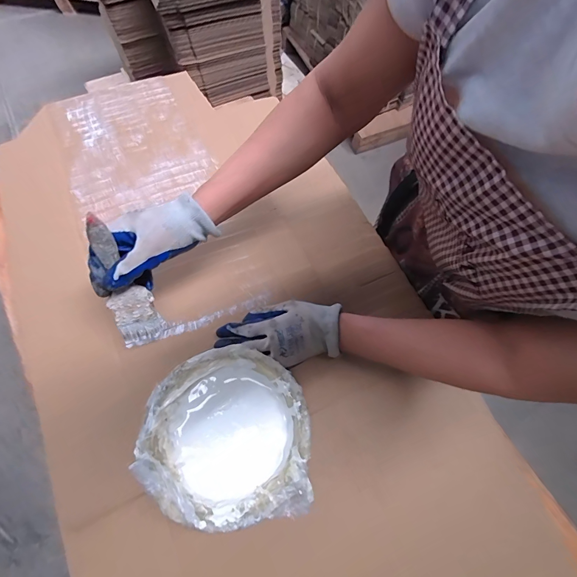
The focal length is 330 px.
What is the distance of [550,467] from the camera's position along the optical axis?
1268 millimetres

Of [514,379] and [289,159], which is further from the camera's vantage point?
[289,159]

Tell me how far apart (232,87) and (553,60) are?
1.339 m

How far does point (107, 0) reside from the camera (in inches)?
41.23

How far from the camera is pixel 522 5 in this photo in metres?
0.182

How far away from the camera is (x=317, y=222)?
587 mm

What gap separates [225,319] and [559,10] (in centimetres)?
43.7

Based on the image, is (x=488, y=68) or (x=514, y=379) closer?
(x=488, y=68)

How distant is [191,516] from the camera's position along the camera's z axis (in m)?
0.346

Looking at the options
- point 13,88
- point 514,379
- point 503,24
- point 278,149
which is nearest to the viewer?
point 503,24

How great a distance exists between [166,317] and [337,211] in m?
0.351

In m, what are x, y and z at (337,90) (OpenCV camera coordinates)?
(0.053, -0.215, 0.354)

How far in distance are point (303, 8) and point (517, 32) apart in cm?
202.4

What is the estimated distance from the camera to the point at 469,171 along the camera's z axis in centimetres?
25.1

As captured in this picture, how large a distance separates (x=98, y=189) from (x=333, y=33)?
1444 mm

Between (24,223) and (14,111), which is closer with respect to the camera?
(24,223)

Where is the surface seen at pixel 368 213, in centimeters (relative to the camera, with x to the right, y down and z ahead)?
(37.1, -34.7, 150.8)

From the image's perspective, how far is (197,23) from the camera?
1.042 m

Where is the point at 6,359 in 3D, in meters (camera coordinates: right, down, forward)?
(-1.092, 0.273, 1.258)

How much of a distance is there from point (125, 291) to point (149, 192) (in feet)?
0.867

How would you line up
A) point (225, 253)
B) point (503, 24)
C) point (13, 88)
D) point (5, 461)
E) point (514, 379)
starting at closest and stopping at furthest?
point (503, 24) → point (514, 379) → point (225, 253) → point (5, 461) → point (13, 88)

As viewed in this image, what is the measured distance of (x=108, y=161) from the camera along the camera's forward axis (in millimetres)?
610

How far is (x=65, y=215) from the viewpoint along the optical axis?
1.870ft
